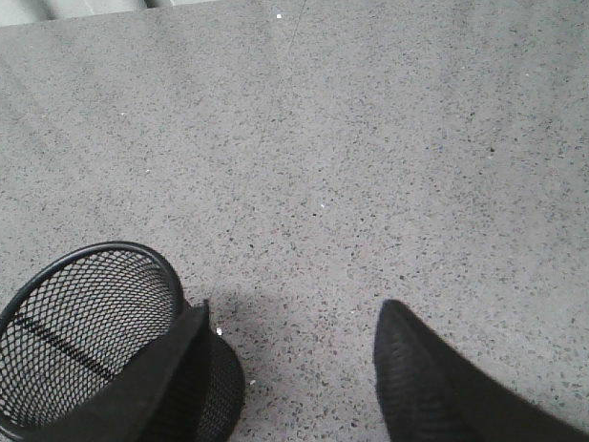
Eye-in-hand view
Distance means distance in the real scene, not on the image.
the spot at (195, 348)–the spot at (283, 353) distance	186 millimetres
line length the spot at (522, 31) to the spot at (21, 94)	517 millimetres
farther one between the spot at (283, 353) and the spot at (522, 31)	the spot at (522, 31)
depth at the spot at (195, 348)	96 millimetres
